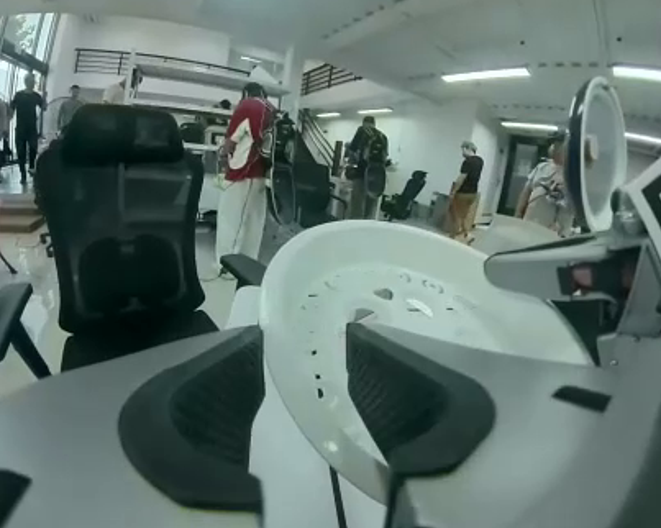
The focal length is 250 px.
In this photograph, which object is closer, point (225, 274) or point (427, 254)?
point (427, 254)

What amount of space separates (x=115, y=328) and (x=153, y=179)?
1.629 ft

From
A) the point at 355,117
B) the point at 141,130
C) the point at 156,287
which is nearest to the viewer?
the point at 141,130

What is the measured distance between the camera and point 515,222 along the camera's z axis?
1.395 metres

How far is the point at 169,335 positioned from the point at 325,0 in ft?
10.757

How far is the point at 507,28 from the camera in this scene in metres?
1.647

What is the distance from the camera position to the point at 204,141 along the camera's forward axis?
7.663 ft

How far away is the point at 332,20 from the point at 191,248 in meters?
3.314

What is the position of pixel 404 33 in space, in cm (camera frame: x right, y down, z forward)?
(104.3, -284.6, 224.5)

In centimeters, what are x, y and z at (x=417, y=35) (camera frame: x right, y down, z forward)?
(121.6, -282.1, 223.8)

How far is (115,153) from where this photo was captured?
1.631 ft

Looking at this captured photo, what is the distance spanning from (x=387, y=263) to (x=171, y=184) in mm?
743

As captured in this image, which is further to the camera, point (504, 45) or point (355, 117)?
point (355, 117)

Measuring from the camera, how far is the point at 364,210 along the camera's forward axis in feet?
11.261

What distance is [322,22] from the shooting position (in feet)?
7.219

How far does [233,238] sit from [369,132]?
2304mm

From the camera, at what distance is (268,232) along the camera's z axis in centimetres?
279.5

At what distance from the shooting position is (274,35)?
2.339m

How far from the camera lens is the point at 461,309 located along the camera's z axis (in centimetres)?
19.2

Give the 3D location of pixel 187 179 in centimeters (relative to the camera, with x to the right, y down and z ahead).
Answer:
(-46.3, -26.0, 68.5)

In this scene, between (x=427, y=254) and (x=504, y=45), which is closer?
(x=427, y=254)

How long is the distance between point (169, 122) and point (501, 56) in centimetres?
403.9

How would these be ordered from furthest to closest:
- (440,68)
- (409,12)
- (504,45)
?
1. (440,68)
2. (504,45)
3. (409,12)
